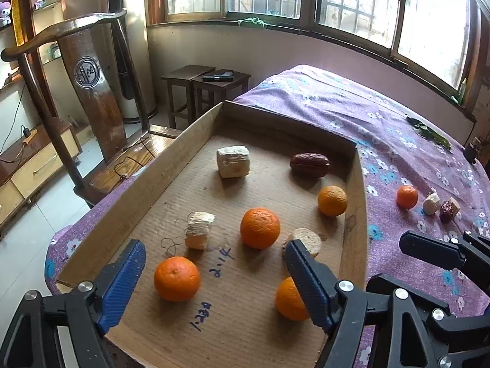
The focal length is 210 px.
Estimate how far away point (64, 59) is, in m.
0.419
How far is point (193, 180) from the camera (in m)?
0.233
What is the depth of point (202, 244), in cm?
16.3
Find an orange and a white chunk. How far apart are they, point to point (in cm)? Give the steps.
Orange: pixel (177, 278), depth ~ 13.3 cm
White chunk: pixel (232, 159), depth ~ 21.4 cm
Difference across the image ~ 9.9 cm
Depth difference = 21.4 - 13.3 = 8.1 cm
Straight-line distance = sqrt(difference across the image**2 + depth difference**2) = sqrt(9.9**2 + 8.1**2) = 12.8 cm
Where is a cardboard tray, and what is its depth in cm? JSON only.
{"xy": [244, 351], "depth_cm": 11.7}
